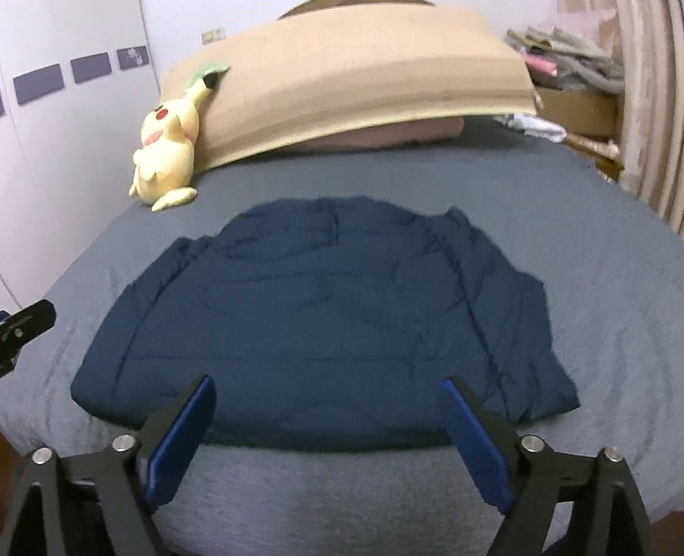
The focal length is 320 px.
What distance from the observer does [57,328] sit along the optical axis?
0.36m

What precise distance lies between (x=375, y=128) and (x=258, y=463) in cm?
80.4

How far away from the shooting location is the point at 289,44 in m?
0.73

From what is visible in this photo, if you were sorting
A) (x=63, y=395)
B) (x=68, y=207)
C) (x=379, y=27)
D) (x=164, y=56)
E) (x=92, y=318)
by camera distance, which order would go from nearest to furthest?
(x=63, y=395) < (x=92, y=318) < (x=379, y=27) < (x=68, y=207) < (x=164, y=56)

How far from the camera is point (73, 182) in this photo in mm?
1085

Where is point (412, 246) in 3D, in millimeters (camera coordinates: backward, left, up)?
(-357, -81, 35)

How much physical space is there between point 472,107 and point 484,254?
56.0cm

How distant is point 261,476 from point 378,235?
0.28 m

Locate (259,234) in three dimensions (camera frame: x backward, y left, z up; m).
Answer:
(-0.395, 0.105, 0.056)

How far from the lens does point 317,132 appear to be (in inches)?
30.40

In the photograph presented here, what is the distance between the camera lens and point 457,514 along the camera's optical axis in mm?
172

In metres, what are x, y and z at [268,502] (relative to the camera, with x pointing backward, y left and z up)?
(-0.194, 0.054, -0.170)

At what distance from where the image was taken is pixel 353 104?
0.72 m

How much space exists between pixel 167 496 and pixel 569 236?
0.55m

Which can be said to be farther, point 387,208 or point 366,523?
point 387,208

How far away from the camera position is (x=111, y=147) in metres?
1.32

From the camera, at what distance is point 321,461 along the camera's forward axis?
0.722 feet

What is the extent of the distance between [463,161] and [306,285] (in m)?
0.59

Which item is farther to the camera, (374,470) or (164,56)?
(164,56)

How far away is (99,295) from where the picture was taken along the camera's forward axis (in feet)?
1.39

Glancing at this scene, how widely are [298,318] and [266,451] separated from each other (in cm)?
12.1

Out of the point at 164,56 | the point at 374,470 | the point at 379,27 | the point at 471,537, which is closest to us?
the point at 471,537

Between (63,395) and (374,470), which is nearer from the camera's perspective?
(374,470)
